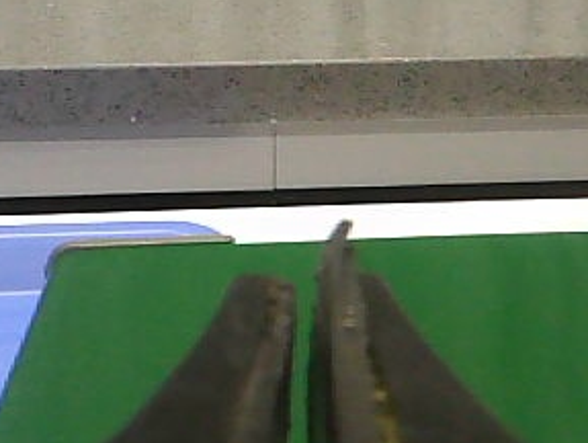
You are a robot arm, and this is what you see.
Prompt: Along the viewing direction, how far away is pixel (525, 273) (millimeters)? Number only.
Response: 416

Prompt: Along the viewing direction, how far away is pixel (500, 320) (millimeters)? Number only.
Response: 384

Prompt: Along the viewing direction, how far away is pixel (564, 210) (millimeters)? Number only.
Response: 623

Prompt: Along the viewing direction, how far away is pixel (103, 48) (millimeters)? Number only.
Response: 621

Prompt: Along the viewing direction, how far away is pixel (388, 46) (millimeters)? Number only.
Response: 625

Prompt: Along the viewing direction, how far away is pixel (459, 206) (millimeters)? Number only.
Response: 633

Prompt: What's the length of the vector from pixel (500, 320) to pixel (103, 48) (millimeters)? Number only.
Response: 340

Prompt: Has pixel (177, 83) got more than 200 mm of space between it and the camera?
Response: yes

